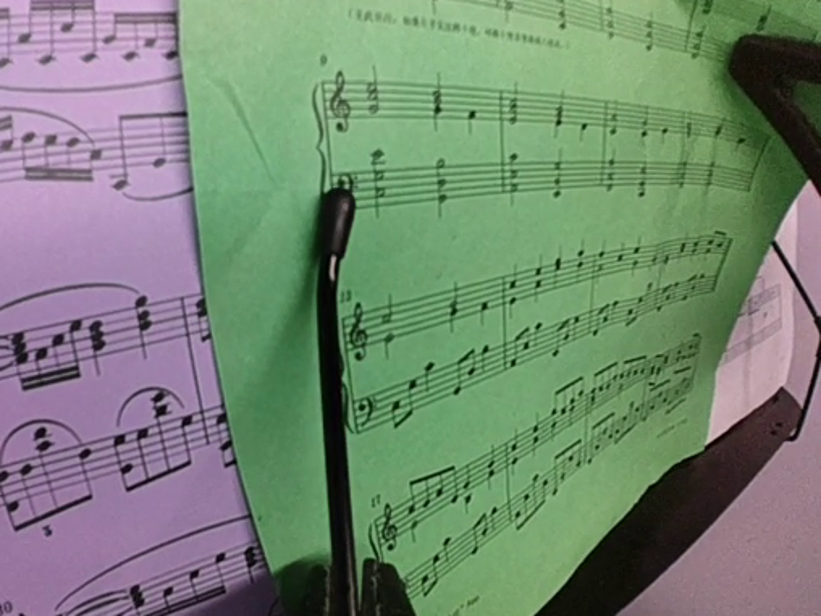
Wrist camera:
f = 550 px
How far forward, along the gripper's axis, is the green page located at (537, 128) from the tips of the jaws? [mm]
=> About 63 millimeters.
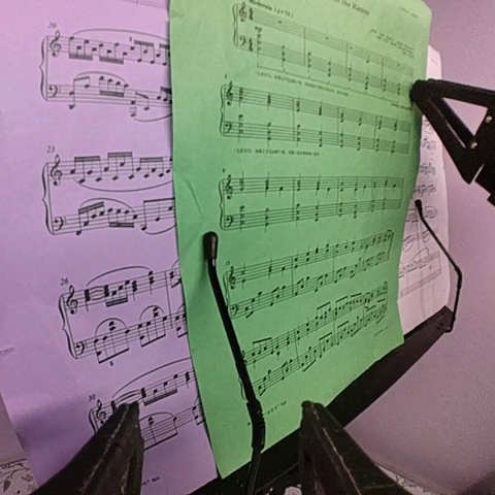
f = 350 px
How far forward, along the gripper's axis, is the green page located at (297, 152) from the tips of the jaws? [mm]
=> About 119 millimeters.
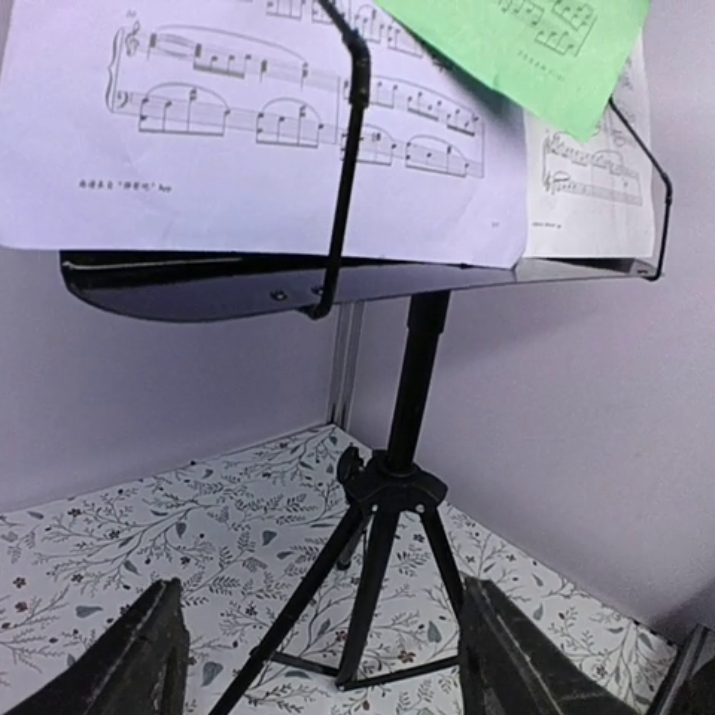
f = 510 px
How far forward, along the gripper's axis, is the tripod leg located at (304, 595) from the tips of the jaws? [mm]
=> About 158 millimeters.
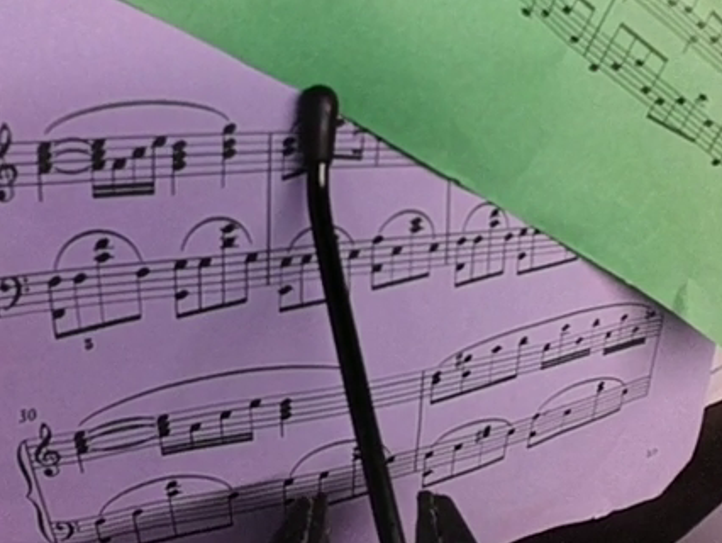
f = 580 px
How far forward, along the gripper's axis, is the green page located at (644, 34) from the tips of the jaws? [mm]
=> About 57 millimeters.
